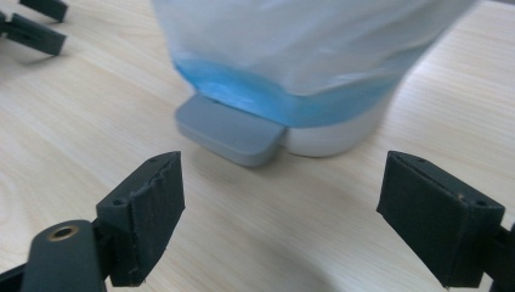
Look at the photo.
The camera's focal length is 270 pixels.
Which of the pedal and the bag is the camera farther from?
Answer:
the pedal
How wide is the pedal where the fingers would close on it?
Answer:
3.1 cm
